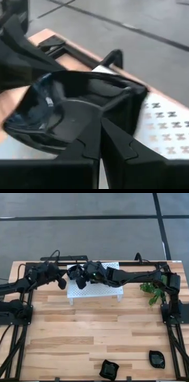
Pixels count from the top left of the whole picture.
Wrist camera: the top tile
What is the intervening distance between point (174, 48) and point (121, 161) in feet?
6.274

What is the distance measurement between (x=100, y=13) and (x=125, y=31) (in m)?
0.649

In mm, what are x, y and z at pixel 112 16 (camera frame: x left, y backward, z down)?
(-237, -2360, -1066)

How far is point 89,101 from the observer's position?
15.5 centimetres

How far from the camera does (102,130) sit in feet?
0.290

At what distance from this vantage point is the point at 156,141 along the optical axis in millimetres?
147

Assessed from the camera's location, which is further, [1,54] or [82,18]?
[82,18]

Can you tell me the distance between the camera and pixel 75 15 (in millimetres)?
2546

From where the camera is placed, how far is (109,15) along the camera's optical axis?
2408mm

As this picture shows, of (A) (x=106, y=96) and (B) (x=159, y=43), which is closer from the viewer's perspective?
(A) (x=106, y=96)

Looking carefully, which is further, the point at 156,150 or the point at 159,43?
the point at 159,43

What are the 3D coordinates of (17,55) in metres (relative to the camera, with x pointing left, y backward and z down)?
(0.073, -0.158, -0.037)

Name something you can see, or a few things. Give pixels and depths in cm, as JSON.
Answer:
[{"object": "black plate", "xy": [72, 110], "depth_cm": 15.1}]

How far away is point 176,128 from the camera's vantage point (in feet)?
0.500

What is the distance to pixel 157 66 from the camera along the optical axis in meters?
1.604

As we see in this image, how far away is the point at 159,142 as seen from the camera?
0.146 metres

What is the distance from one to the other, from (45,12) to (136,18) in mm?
1526

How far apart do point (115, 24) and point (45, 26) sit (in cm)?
103.6
